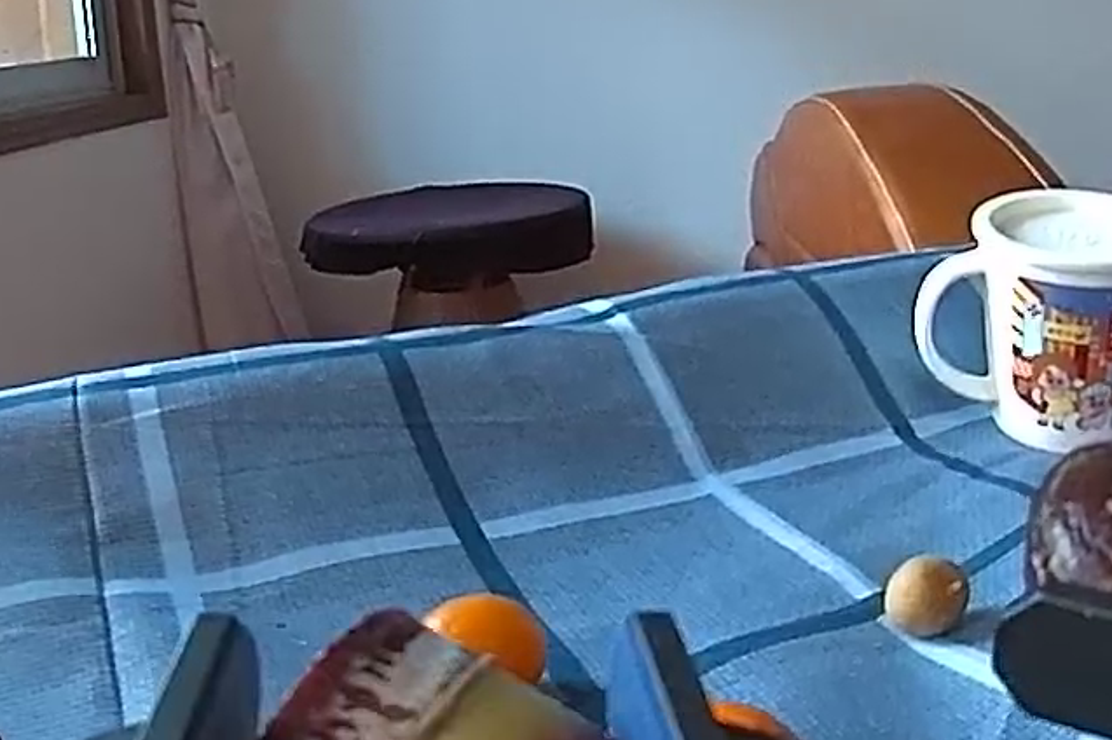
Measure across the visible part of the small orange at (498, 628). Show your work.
True size ≈ 3.2 cm
Endpoints: (445, 600), (545, 654)
Size in the image = sqrt((545 - 445)^2 + (654 - 600)^2) = 114 px
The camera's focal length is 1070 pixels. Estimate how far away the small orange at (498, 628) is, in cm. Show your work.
Distance = focal length * true size / size in the image = 1070 * 3.2 / 114 = 30.0 cm
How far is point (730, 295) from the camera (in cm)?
47.7
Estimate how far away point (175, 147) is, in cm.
237.2
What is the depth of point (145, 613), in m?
0.336
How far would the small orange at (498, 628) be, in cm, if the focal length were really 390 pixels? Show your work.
Distance = focal length * true size / size in the image = 390 * 3.2 / 114 = 10.9 cm
